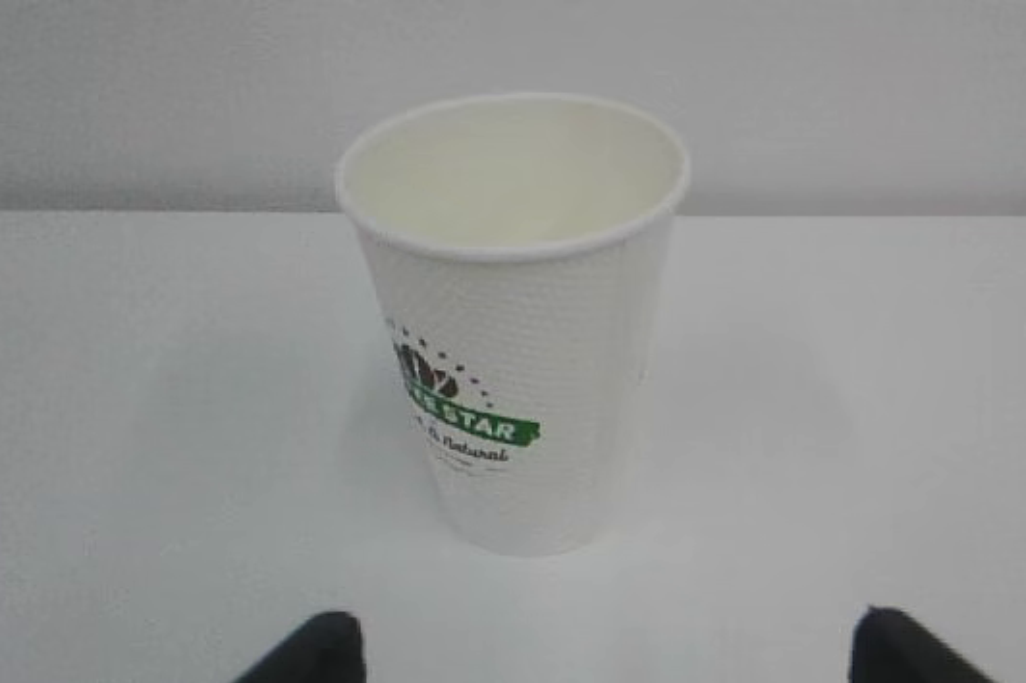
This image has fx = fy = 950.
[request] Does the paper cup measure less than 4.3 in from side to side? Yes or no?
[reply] yes
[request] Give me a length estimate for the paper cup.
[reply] 4.5 in
